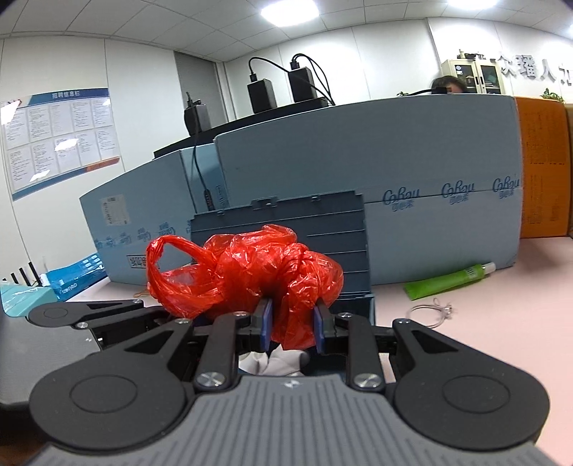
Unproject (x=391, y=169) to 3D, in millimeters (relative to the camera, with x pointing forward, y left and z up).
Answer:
(339, -140, 94)

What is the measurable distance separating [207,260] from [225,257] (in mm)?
15

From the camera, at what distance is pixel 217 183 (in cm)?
49.6

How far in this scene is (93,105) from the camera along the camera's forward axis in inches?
68.03

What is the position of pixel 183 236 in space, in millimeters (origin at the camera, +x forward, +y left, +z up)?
(484, 203, 2)

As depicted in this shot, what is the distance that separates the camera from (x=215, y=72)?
366.7 centimetres

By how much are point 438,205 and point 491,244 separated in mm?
123

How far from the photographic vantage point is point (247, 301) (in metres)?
0.141

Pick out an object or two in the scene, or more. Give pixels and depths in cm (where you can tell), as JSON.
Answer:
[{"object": "green tube", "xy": [447, 281], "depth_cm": 35.0}, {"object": "blue box", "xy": [322, 236], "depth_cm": 26.3}, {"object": "wire ring", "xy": [433, 312]}]

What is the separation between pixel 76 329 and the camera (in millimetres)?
104

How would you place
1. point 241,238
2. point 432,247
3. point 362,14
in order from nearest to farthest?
point 241,238, point 432,247, point 362,14

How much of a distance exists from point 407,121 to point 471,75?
3.773 metres

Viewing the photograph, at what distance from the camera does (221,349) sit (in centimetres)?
7.0

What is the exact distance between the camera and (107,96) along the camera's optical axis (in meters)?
1.861

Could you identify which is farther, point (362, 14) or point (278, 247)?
point (362, 14)

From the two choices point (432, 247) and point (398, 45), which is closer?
point (432, 247)

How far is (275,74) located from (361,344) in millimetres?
4465

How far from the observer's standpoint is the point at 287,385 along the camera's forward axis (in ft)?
0.176
